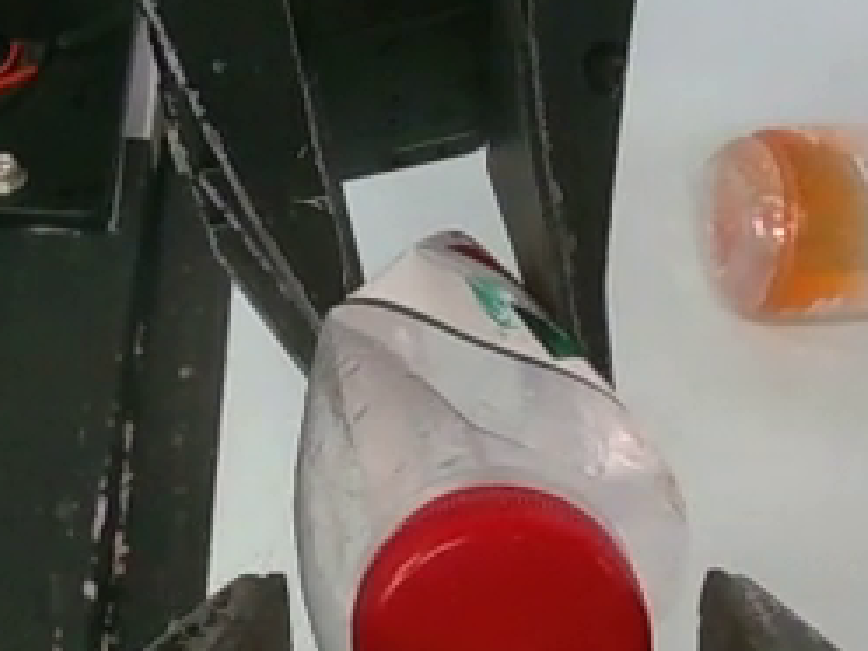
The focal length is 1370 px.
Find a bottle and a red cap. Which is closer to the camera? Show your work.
Bottle: at (831, 225), depth ≈ 45.7 cm
Red cap: at (498, 610), depth ≈ 14.1 cm
Compare the depths: 14.1 < 45.7
Closer to the camera: red cap
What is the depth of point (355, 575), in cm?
15.5
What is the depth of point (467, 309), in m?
0.221
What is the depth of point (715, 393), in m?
0.484
